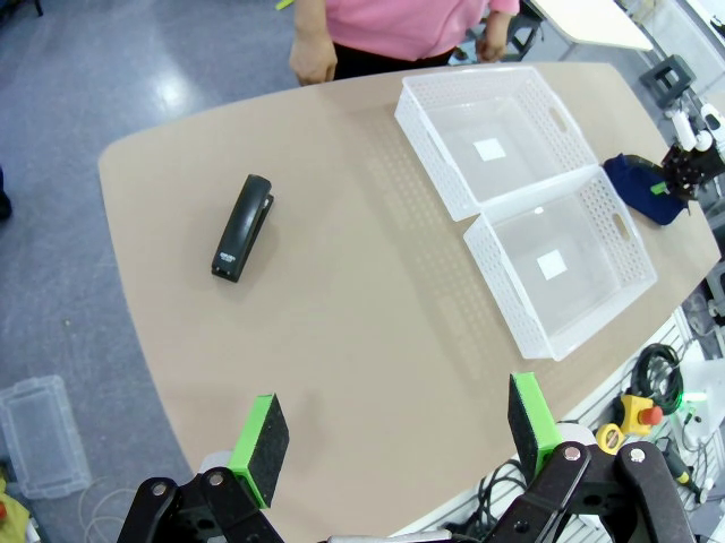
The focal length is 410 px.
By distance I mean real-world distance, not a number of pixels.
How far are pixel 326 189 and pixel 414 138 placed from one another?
0.16 metres

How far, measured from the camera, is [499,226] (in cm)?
58.1

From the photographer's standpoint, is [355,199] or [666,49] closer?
[355,199]

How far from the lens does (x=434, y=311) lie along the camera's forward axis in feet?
1.70

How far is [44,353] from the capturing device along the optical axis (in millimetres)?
1096

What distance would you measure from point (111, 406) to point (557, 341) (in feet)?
4.23

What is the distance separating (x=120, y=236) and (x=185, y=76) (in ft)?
4.90

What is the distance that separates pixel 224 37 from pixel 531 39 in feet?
5.21

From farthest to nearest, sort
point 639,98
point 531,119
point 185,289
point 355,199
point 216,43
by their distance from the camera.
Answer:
1. point 639,98
2. point 216,43
3. point 531,119
4. point 355,199
5. point 185,289

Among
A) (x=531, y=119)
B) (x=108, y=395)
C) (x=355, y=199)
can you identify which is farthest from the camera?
(x=108, y=395)

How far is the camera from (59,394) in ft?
3.52

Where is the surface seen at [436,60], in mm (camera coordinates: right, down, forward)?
(157, -470, 795)

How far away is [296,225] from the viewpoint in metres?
0.50

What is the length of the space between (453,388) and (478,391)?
3.7 centimetres

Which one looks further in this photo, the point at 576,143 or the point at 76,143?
the point at 76,143

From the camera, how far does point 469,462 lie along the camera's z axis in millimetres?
469

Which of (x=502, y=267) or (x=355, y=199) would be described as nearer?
(x=502, y=267)

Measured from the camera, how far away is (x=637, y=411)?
2.147 ft

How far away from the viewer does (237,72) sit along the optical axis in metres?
1.63

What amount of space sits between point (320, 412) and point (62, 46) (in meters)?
2.24

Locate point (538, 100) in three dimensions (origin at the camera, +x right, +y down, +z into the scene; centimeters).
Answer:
(31.1, -31.7, 64.0)

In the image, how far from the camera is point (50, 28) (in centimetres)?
146.1

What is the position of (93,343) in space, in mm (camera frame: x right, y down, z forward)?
(-911, 222, 1162)
